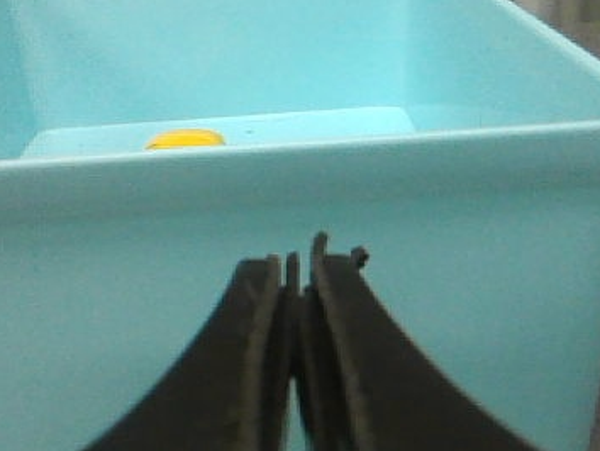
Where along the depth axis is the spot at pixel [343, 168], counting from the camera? 7.0 inches
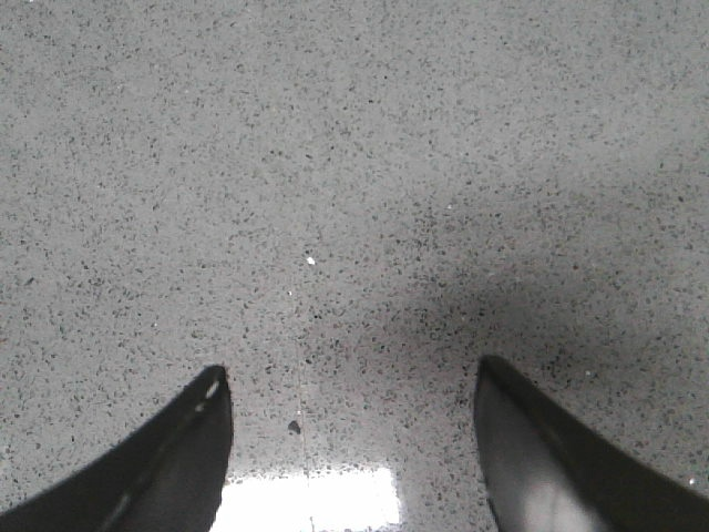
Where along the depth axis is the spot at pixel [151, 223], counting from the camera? 12.7 inches
